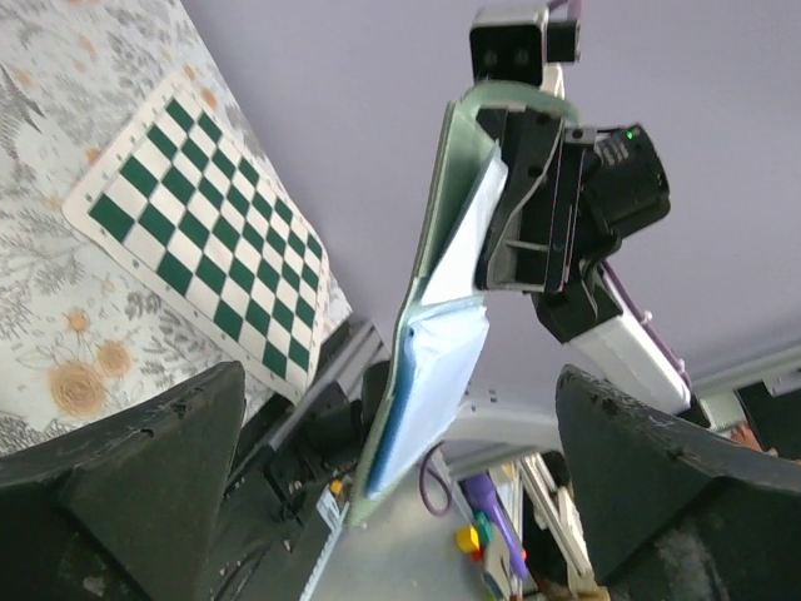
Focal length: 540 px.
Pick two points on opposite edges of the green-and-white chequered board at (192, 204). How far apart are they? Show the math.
Actual size: about 33.4 cm
Endpoints: (115, 139), (323, 315)
Apparent size = sqrt((323 - 115)^2 + (315 - 139)^2) = 272 px
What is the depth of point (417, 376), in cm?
19.1
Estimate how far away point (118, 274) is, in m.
0.453
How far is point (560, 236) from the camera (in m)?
0.301
